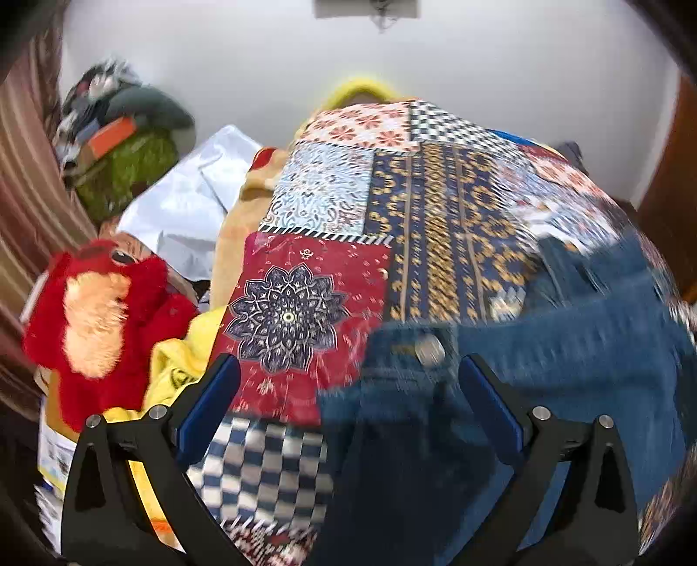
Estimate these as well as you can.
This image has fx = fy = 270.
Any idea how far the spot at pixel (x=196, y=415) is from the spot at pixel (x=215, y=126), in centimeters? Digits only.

146.4

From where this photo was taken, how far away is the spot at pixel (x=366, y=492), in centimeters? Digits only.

13.7

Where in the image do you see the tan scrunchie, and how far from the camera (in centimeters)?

can't see any tan scrunchie

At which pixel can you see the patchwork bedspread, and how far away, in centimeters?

(x=331, y=205), 32.5 centimetres

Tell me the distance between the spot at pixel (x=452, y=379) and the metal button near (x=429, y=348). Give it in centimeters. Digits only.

2.5

